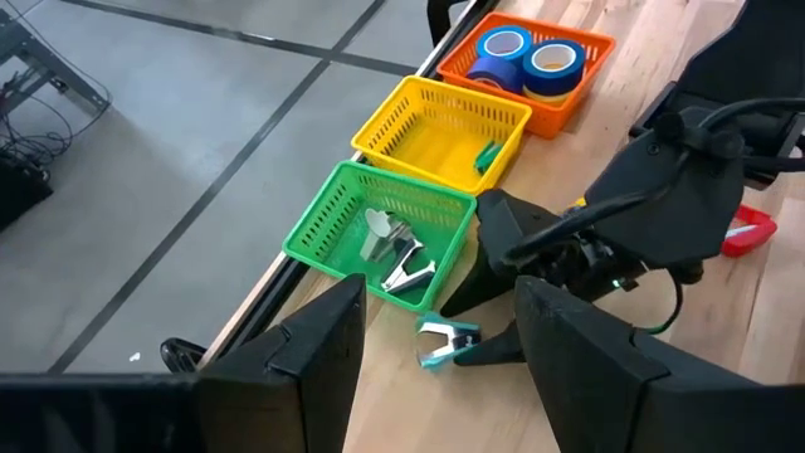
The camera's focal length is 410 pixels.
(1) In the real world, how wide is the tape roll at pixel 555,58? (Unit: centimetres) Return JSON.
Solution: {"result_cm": 5.8}
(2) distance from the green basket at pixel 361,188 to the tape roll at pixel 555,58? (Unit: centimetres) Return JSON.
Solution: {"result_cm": 24.5}
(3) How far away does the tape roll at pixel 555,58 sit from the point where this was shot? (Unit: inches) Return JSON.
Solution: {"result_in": 16.8}
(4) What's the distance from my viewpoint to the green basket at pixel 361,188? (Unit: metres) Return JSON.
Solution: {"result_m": 0.434}
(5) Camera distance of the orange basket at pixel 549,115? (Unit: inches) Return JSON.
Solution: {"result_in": 15.9}
